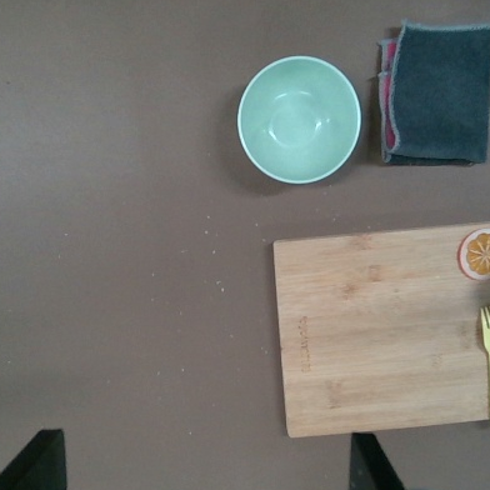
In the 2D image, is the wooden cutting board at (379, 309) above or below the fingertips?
above
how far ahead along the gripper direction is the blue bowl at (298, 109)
approx. 14.3 in
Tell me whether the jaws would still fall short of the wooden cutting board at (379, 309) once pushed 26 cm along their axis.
yep
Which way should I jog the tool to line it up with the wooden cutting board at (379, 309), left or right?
right
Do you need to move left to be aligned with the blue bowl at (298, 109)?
nope
